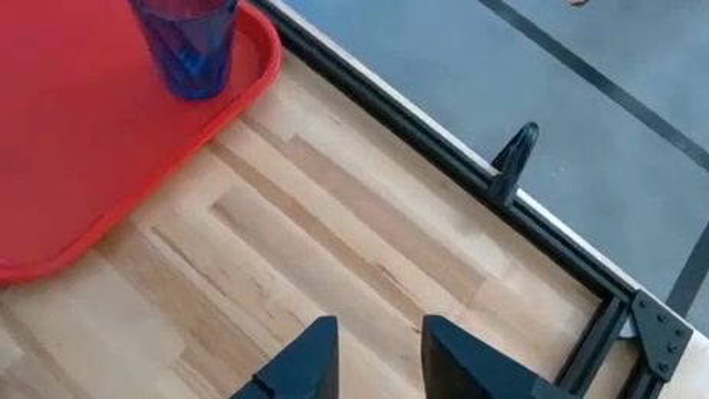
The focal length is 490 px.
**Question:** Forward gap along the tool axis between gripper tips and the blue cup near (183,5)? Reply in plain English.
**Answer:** Moving straight along its axis, the tool tip reaches the level of the blue cup near (183,5) after 38.6 centimeters.

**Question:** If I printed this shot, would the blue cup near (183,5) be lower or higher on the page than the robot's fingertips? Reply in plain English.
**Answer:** The blue cup near (183,5) is higher in the shot.

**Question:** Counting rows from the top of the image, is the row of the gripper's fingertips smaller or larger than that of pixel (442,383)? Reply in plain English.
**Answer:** The row number is smaller for the gripper's fingertips.

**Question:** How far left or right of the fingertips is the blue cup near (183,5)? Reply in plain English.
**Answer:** The left/right displacement of the blue cup near (183,5) relative to the tool tip is 15.0 centimeters left.

